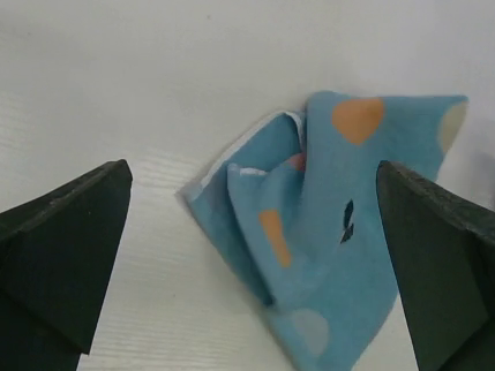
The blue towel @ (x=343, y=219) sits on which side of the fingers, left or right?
Relative to my fingers, the blue towel @ (x=343, y=219) is on my right.

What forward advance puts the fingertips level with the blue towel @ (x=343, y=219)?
The along-axis distance from the fingertips to the blue towel @ (x=343, y=219) works out to 9.1 centimeters.

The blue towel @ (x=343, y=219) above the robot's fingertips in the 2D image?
No.

